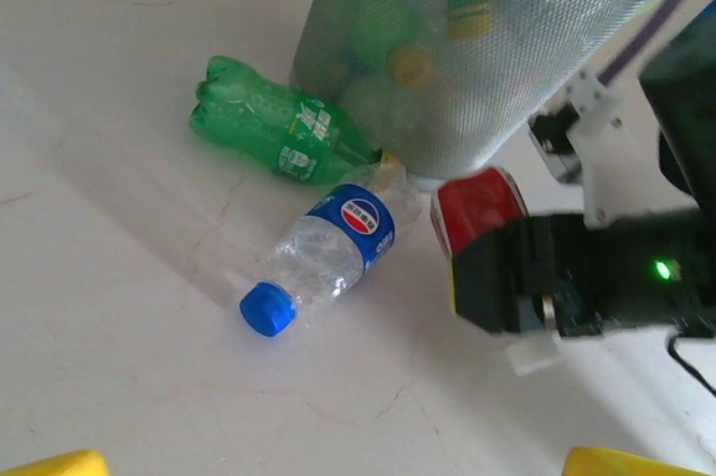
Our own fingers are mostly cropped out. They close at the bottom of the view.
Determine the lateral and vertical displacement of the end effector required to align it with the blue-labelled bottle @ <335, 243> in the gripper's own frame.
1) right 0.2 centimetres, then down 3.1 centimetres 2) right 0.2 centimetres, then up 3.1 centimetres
1
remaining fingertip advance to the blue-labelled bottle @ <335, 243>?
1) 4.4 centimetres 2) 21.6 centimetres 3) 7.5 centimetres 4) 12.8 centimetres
2
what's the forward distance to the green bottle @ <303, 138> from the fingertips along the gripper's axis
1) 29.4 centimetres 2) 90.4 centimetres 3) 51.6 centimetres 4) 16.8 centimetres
1
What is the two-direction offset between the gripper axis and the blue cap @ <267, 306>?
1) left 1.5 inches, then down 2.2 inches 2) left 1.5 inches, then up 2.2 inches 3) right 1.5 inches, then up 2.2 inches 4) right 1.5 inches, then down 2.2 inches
1
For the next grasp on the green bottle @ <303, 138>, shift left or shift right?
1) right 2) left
2
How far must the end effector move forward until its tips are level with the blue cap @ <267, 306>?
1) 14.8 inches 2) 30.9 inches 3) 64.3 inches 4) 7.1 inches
4
